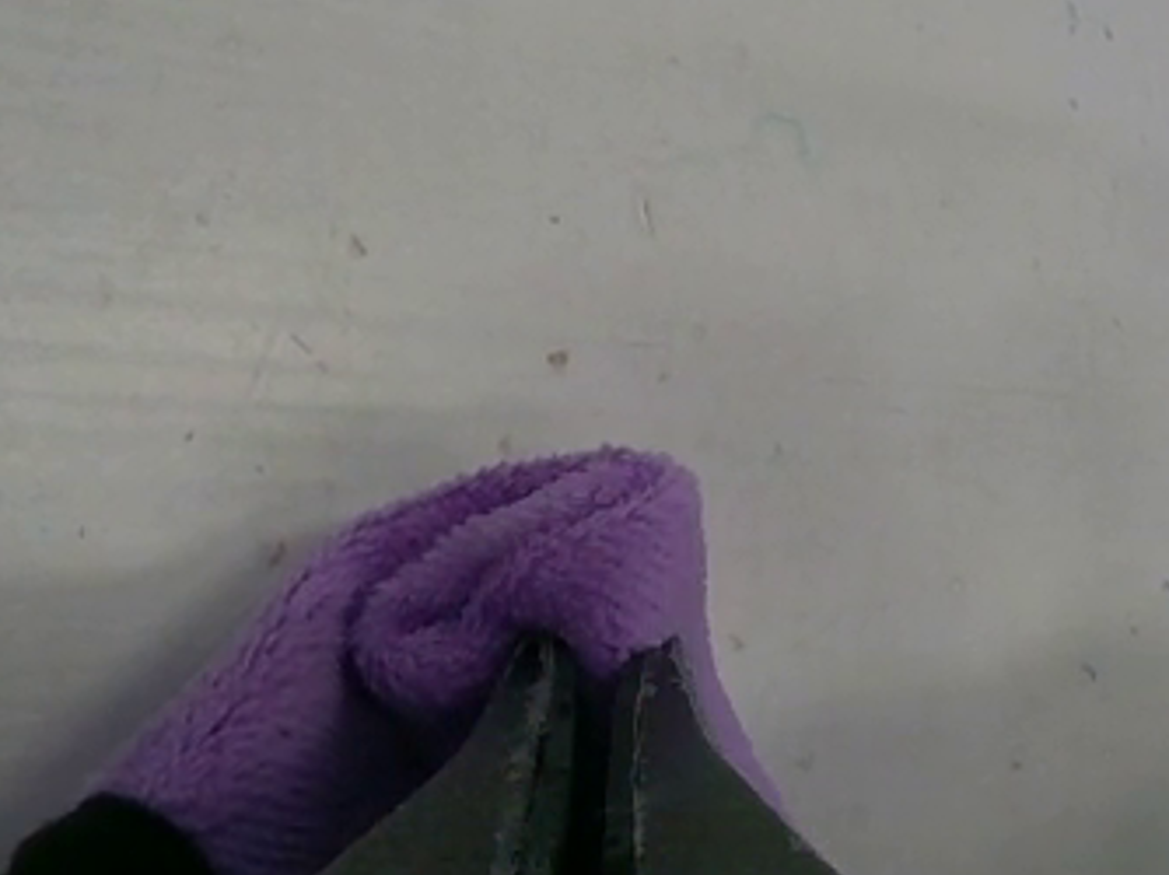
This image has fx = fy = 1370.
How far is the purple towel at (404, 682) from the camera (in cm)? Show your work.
Actual span: about 6.0 cm
Opposite edges: (139, 742), (705, 614)
Span in the image = sqrt((705 - 139)^2 + (742 - 614)^2) = 580 px
Distance from the camera = focal length * actual span / span in the image = 1370 * 6.0 / 580 = 14.2 cm
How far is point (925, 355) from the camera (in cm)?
24.8
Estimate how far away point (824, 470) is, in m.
0.23
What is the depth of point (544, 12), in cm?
19.6
